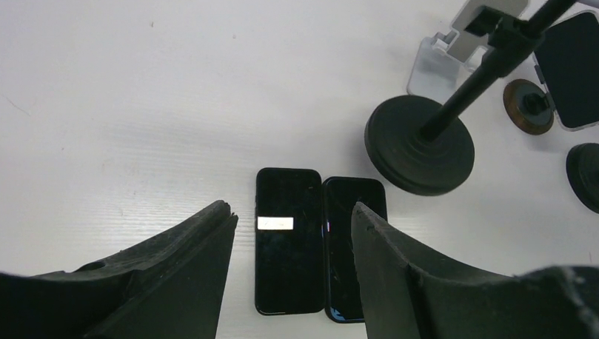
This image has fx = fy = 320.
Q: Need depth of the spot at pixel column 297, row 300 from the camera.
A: approximately 31.3 cm
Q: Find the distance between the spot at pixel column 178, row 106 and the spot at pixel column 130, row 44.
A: approximately 8.8 cm
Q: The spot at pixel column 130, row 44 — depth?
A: approximately 34.8 cm
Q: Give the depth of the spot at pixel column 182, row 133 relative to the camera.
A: approximately 33.6 cm
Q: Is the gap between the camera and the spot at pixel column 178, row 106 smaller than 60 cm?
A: yes
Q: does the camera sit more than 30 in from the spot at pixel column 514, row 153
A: no
